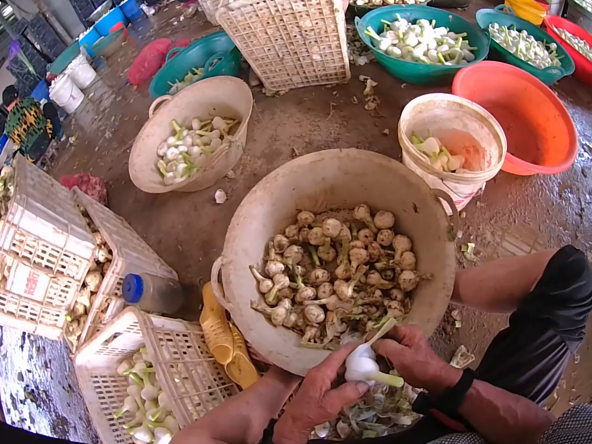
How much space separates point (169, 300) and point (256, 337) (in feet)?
0.926

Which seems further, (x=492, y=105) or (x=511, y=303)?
(x=492, y=105)

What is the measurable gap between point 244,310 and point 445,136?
0.735 metres

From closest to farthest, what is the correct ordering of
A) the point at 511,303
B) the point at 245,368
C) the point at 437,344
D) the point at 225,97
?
the point at 511,303, the point at 437,344, the point at 245,368, the point at 225,97

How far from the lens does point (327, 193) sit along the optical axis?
2.540 feet

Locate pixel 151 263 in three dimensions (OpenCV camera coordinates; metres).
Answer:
(-0.452, 0.122, 0.762)

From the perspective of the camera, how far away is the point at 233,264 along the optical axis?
644 millimetres

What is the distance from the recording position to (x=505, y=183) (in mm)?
703

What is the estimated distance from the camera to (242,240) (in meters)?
0.684

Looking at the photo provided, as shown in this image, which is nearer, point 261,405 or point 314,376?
point 314,376

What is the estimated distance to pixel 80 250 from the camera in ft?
1.793

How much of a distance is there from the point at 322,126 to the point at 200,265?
0.637 meters

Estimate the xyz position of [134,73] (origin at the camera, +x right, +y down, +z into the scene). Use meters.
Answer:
(-1.260, -1.135, 1.616)

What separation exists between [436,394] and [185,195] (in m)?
0.962

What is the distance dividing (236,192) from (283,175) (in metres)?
0.267

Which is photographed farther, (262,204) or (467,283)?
(262,204)

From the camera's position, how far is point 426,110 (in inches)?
25.07

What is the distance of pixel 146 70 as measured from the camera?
1.727 m

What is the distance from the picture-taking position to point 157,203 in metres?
1.021

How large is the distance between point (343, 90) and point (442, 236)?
2.410 ft

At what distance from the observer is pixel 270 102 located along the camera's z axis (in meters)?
1.077

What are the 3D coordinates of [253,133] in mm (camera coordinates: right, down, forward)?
(-169, -341, 1022)

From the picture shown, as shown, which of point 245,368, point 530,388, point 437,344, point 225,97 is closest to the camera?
point 530,388
